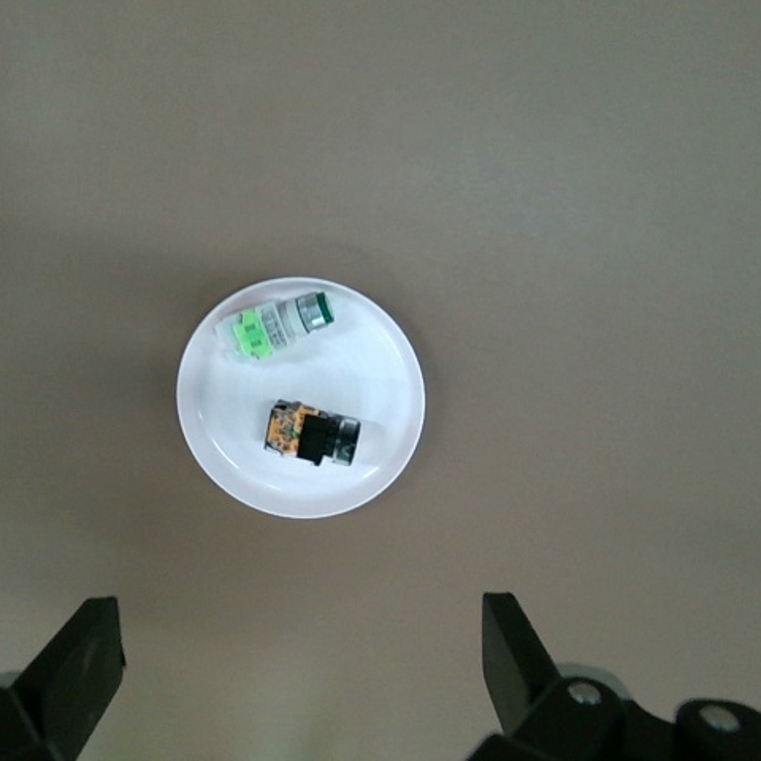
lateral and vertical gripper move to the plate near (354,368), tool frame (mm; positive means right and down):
23, -36
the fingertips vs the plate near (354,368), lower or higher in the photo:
lower
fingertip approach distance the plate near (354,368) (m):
0.30
